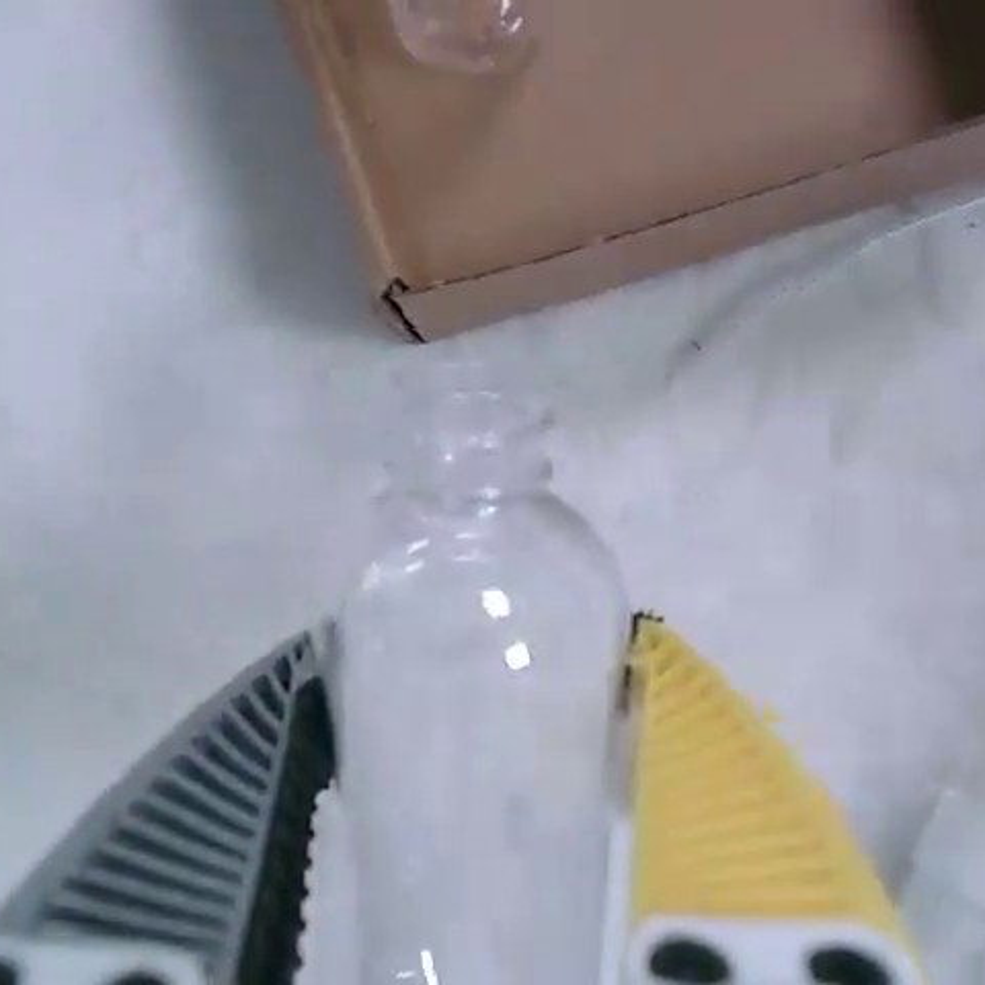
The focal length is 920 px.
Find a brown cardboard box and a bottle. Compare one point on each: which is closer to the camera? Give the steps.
Brown cardboard box: pixel (665, 134), depth ≈ 20.2 cm
Bottle: pixel (483, 626), depth ≈ 11.4 cm
Comparison: 11.4 < 20.2
Answer: bottle
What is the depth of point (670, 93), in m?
0.20
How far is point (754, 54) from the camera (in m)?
0.20
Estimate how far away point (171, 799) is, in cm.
9.3
